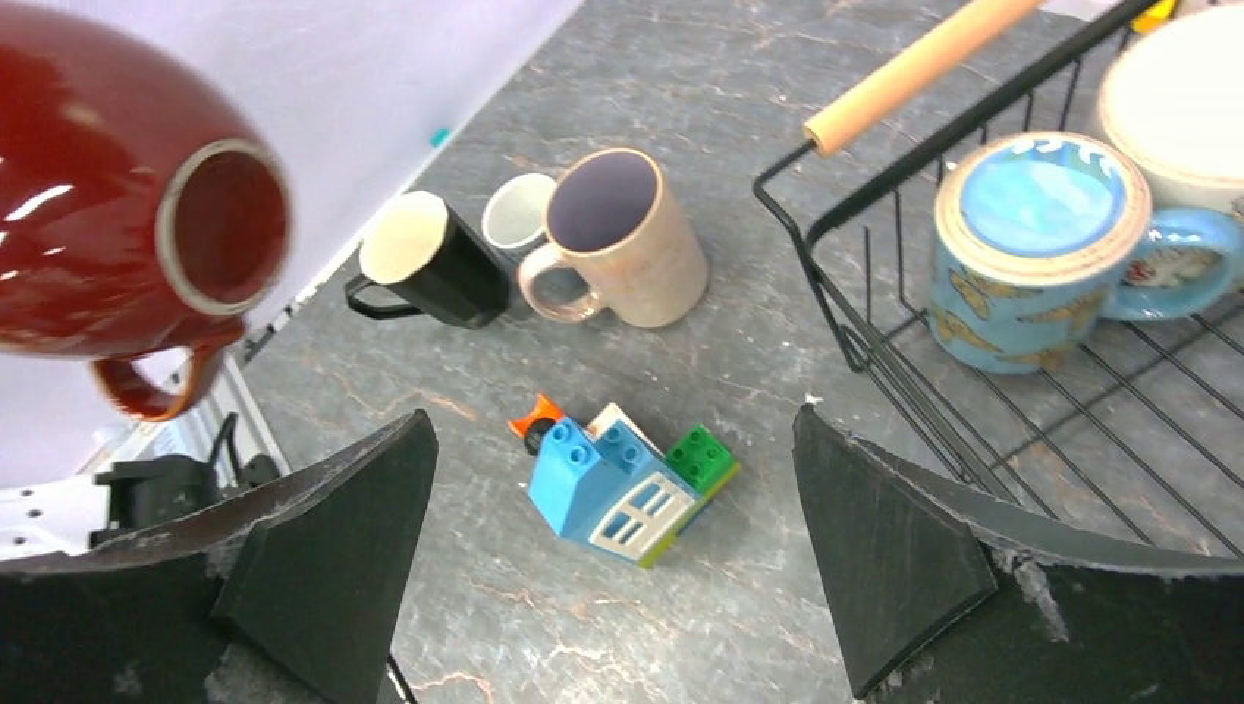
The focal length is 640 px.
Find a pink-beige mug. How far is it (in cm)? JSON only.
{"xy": [624, 248], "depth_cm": 40.5}
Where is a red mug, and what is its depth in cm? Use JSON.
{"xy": [144, 220], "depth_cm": 17.0}
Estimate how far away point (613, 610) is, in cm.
42.7
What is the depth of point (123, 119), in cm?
16.8
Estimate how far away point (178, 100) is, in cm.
18.0
